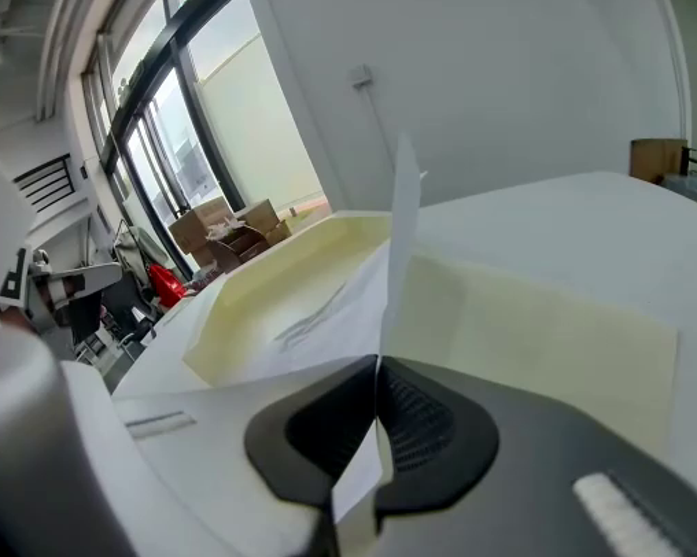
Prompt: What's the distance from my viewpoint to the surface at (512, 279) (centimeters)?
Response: 17.1

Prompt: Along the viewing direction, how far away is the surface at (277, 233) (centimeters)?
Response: 131.1

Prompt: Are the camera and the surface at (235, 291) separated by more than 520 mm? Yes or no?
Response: No

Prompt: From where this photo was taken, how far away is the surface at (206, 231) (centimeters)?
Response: 89.1

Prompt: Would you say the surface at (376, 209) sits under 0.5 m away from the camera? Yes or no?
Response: No

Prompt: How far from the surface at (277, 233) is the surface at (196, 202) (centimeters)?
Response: 122.7

